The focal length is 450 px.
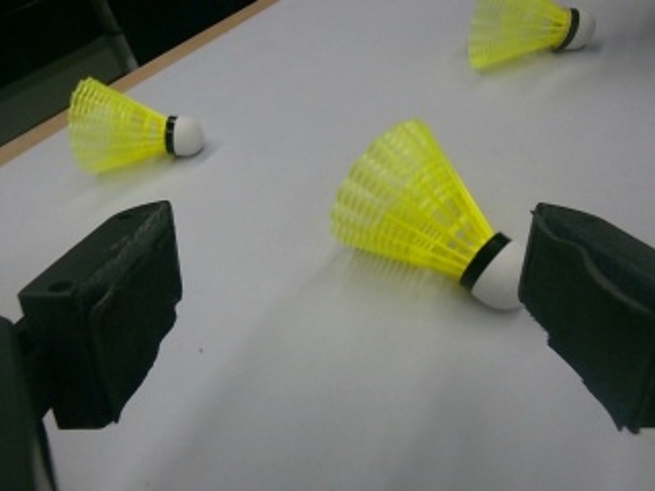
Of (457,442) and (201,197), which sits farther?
(201,197)

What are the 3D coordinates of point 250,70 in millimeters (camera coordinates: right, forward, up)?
(-73, 420, 166)

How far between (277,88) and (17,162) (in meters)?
0.226

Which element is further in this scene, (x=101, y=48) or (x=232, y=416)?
(x=101, y=48)

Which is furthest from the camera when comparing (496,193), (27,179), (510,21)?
(27,179)

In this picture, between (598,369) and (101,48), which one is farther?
(101,48)

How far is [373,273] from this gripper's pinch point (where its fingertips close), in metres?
0.097

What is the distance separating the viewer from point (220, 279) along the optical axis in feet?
0.728

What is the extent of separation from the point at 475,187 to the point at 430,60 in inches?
6.91

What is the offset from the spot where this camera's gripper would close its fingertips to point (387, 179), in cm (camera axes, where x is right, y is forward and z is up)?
(1.6, 6.9, 2.9)

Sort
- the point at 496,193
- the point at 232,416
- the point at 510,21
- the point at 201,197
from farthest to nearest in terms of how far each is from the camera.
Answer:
1. the point at 510,21
2. the point at 201,197
3. the point at 496,193
4. the point at 232,416

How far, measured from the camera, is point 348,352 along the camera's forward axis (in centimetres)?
17.9

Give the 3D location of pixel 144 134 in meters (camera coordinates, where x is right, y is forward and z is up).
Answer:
(-0.124, 0.298, 0.075)

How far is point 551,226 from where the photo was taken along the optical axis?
9.1cm

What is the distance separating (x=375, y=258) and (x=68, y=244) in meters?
0.188

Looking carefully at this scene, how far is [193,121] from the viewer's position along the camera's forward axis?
309mm

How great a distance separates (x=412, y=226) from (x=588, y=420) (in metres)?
0.090

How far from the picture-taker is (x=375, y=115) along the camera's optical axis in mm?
314

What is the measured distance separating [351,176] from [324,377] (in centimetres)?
8.2

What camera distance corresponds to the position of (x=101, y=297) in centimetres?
7.1

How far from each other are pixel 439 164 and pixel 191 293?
5.16 inches

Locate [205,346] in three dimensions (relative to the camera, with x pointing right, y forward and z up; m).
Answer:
(-0.053, 0.193, -0.044)

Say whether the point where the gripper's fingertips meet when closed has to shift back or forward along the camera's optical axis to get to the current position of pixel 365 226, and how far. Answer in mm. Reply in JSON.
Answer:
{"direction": "forward", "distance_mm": 76}

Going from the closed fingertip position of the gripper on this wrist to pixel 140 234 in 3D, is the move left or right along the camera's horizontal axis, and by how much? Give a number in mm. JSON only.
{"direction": "left", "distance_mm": 44}

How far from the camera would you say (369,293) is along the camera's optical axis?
0.653 feet

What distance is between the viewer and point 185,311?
0.210 meters

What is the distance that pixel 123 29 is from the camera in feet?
5.496
